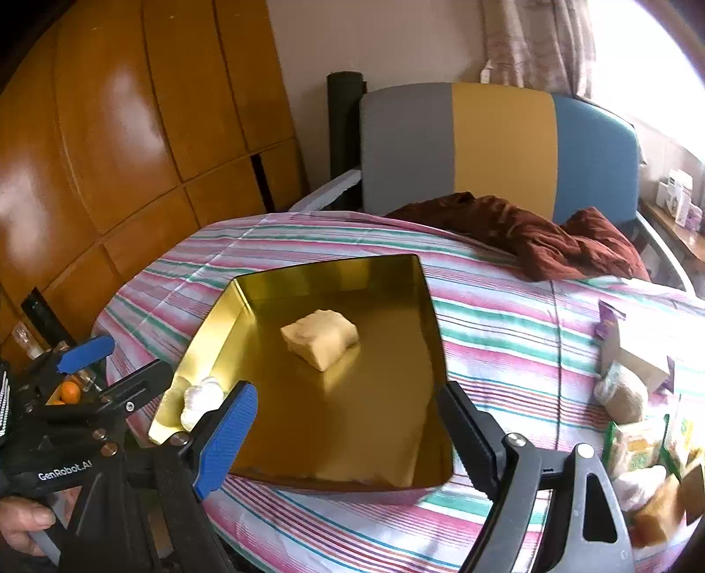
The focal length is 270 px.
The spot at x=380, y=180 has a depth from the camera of 983 mm.
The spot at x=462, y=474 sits 179 mm from the camera.
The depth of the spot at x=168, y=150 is 707 mm.
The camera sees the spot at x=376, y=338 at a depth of 316 mm.
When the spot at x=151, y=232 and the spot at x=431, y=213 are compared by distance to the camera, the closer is the spot at x=431, y=213.
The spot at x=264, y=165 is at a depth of 1145 mm.
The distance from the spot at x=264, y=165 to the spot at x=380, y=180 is 591 mm.
